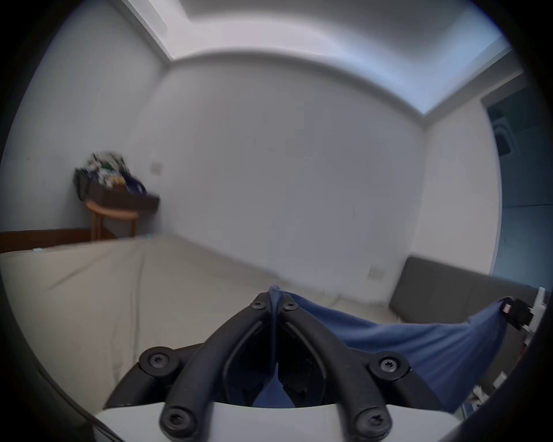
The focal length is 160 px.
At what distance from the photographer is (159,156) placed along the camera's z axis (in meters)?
1.269

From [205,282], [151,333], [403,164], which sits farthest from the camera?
[403,164]

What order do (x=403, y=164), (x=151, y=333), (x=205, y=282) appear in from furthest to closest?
(x=403, y=164), (x=205, y=282), (x=151, y=333)

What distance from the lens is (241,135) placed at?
1217 mm

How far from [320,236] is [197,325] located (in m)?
0.990

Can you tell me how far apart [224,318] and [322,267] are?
85.1 cm

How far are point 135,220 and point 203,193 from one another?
594mm

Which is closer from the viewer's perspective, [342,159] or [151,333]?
[151,333]

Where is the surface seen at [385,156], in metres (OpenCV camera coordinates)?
(0.938, -0.568, 1.147)

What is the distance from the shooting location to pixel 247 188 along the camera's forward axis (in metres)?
1.223

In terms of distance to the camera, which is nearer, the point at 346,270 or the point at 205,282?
the point at 205,282

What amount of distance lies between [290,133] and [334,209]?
2.282 ft

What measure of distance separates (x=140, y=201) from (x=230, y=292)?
105.4 centimetres

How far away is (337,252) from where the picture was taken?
118.4 cm

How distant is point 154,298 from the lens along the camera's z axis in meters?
0.454

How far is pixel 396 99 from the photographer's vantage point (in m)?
1.006

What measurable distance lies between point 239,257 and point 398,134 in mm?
1816

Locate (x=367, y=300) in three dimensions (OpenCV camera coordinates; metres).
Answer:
(0.771, 0.674, 1.161)

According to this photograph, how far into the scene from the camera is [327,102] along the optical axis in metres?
1.168

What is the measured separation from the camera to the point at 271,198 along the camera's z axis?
1213 mm

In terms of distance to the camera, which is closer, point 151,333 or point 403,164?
point 151,333

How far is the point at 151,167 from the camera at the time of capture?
1277 mm

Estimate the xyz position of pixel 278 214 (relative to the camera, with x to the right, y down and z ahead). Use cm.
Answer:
(1.4, -5.5, 121.2)
